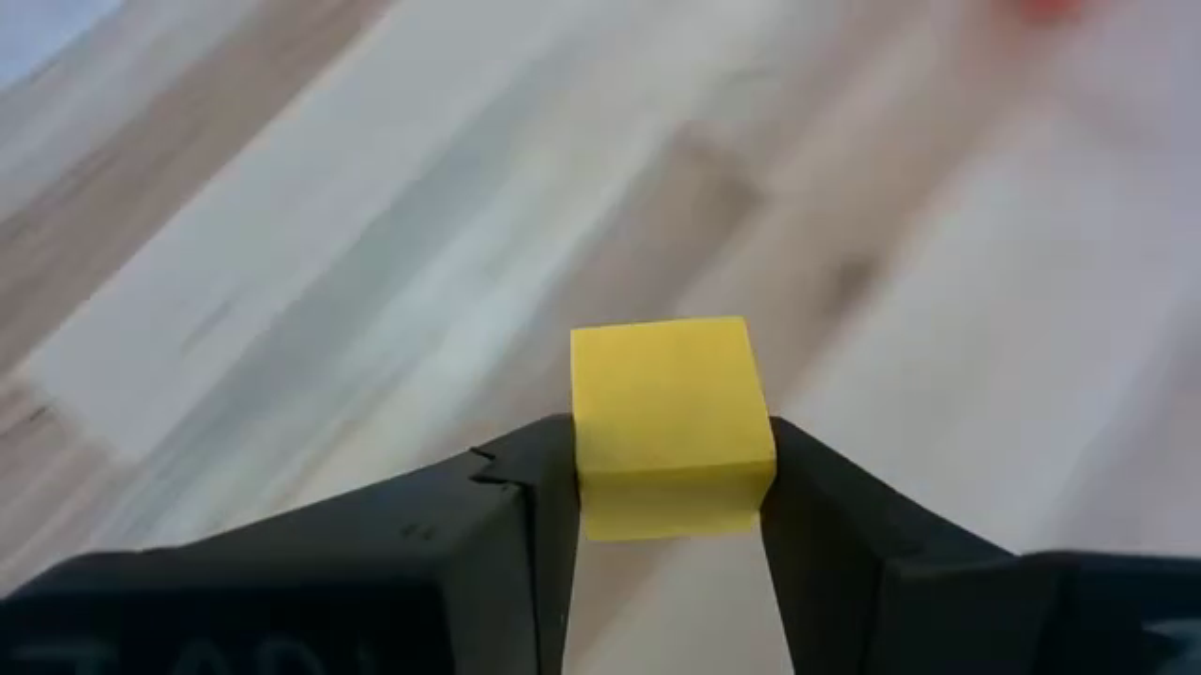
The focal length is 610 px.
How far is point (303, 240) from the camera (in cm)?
19.1
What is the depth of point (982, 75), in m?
0.223
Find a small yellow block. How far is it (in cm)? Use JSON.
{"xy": [672, 430], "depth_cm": 9.7}
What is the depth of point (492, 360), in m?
0.192
